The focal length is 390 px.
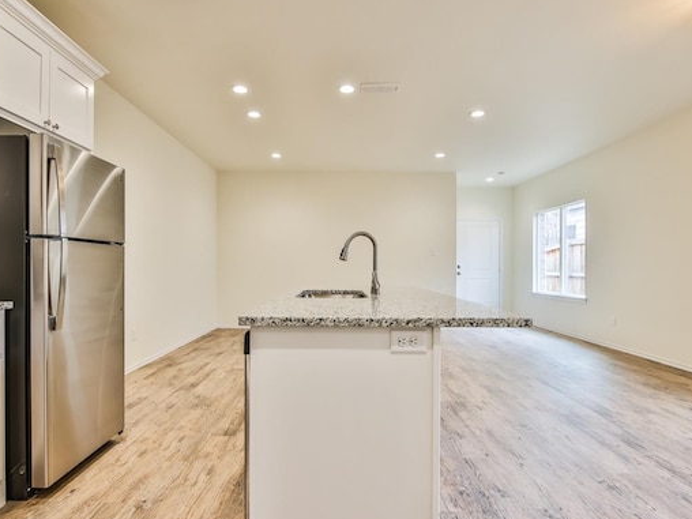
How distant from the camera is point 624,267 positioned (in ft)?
16.0

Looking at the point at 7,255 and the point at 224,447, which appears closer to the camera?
the point at 7,255

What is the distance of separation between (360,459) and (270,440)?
12.2 inches

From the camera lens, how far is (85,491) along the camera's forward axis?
5.95 ft

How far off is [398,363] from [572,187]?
5689 mm

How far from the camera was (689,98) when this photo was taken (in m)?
3.79

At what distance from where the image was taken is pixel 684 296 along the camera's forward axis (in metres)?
4.09

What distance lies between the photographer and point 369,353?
1324 millimetres

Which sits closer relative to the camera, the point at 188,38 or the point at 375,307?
the point at 375,307

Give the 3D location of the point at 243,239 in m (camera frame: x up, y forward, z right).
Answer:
(0.34, 6.43, -1.71)

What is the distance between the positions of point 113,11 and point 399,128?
2.91 meters

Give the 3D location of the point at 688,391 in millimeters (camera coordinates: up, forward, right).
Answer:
(-1112, 3400, 2870)

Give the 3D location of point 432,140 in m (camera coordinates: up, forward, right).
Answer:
(1.46, 4.89, 1.06)

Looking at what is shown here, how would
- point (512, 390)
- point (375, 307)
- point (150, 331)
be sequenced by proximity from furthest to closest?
point (150, 331)
point (512, 390)
point (375, 307)

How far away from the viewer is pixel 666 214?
4.30 m

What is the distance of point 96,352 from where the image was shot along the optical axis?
206cm

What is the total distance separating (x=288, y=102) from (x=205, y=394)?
271 cm

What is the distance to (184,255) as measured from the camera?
508 centimetres

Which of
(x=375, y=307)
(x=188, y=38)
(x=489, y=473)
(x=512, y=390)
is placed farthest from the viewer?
(x=512, y=390)

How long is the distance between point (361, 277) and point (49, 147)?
506cm

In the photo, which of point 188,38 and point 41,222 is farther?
point 188,38

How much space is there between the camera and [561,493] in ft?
6.23

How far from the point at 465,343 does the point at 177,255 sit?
390 cm
